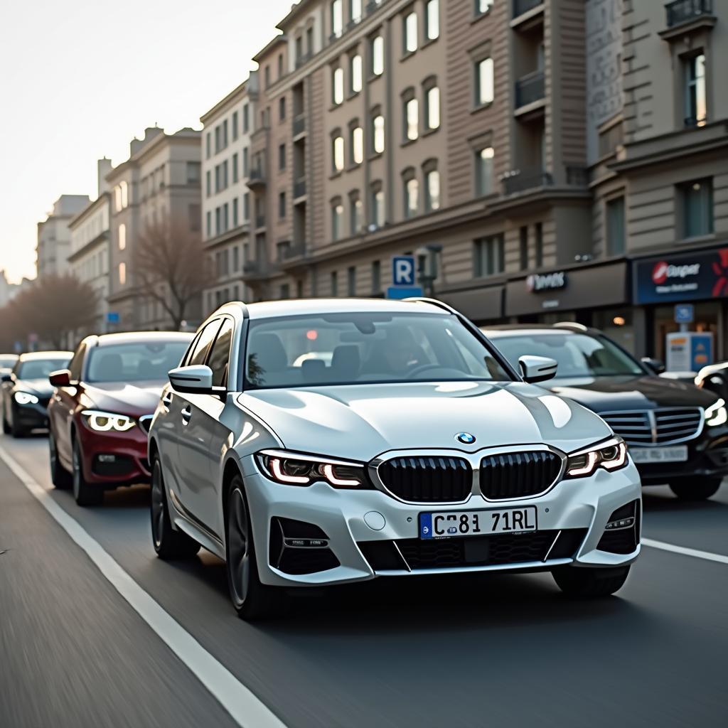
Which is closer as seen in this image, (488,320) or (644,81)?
(644,81)

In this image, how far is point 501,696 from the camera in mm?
4812

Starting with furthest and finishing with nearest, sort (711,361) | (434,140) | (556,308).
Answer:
1. (434,140)
2. (556,308)
3. (711,361)

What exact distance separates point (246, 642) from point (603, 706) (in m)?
1.80

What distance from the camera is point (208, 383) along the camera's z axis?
719 cm

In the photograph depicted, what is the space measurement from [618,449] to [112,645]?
2.44m

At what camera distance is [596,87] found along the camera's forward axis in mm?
40219

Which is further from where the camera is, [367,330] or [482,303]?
[482,303]

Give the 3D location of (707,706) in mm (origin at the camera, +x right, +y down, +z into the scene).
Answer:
(1142, 1139, 4613)

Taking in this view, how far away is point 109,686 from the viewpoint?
5141 mm

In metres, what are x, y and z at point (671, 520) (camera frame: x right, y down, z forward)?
(2.30, 1.17, 10.38)

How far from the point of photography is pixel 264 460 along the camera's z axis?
6.09 metres

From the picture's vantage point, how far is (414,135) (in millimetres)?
50750

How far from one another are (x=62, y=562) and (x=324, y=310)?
2.45 metres

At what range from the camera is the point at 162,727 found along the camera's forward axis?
448 centimetres

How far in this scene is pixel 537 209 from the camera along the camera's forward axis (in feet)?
133

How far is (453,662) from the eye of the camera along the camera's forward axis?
5363 millimetres

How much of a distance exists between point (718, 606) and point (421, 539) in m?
1.72

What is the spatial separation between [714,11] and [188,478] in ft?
91.0

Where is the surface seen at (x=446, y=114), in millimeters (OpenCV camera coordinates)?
(2810, -8552, 47438)

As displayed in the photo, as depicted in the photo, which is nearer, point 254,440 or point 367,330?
point 254,440

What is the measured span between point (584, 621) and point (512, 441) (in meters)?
0.88

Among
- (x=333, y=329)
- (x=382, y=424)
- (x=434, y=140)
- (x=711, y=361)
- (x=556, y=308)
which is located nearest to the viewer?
(x=382, y=424)
